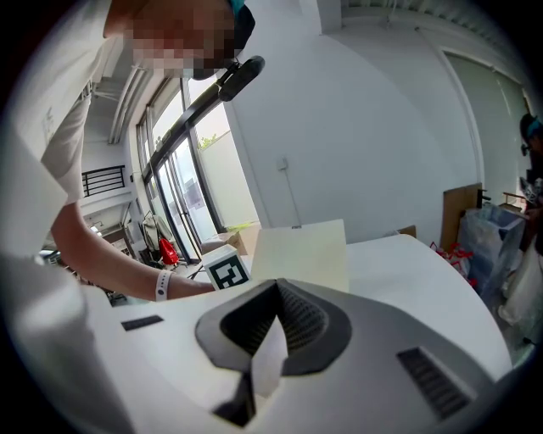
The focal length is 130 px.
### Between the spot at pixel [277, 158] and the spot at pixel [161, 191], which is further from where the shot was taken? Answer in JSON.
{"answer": "spot at pixel [161, 191]"}

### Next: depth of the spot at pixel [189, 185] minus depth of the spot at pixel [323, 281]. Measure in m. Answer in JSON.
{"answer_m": 1.66}

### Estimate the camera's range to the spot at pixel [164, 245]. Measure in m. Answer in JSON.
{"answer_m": 2.18}

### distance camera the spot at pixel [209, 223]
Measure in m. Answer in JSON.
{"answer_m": 2.01}

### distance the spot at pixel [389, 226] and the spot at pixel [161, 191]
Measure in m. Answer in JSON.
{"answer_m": 3.92}

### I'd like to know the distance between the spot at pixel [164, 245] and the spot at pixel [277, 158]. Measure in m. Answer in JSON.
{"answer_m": 2.83}

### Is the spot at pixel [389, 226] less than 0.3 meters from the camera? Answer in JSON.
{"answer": false}

